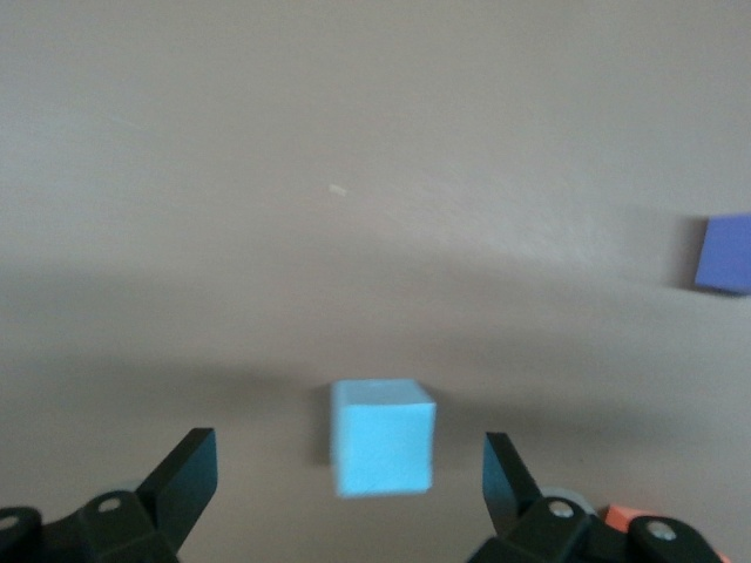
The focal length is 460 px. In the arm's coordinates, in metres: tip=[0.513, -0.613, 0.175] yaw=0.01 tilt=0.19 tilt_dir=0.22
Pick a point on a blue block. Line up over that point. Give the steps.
Blue block: pixel (383, 436)
Going straight down, the gripper lands at: (322, 360)
Offset right in the picture ≈ 0.033 m
Offset up in the picture ≈ -0.037 m
Picture right, in the arm's axes = (cos(yaw), sin(yaw)) = (cos(0.01), sin(0.01)) = (1.000, 0.010)
Picture up, in the arm's axes = (-sin(yaw), cos(yaw)) = (-0.010, 1.000)
Move = offset right * picture right + offset up * picture up = 0.033 * (1.000, 0.010) + (-0.037) * (-0.010, 1.000) = (0.033, -0.037) m
Goal = tip + move = (0.513, -0.613) + (0.033, -0.037) = (0.546, -0.650) m
Length of the move = sqrt(0.033^2 + (-0.037)^2) = 0.050 m
Lined up before the move (within 0.02 m)? 0.050 >= 0.02, so no
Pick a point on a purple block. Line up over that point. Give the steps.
Purple block: pixel (724, 251)
Going straight down, the gripper lands at: (322, 360)
Offset right in the picture ≈ 0.323 m
Offset up in the picture ≈ 0.077 m
Picture right, in the arm's axes = (cos(yaw), sin(yaw)) = (cos(0.01), sin(0.01)) = (1.000, 0.010)
Picture up, in the arm's axes = (-sin(yaw), cos(yaw)) = (-0.010, 1.000)
Move = offset right * picture right + offset up * picture up = 0.323 * (1.000, 0.010) + 0.077 * (-0.010, 1.000) = (0.322, 0.080) m
Goal = tip + move = (0.513, -0.613) + (0.322, 0.080) = (0.835, -0.533) m
Length of the move = sqrt(0.322^2 + 0.080^2) = 0.332 m
Lined up before the move (within 0.02 m)? 0.332 >= 0.02, so no
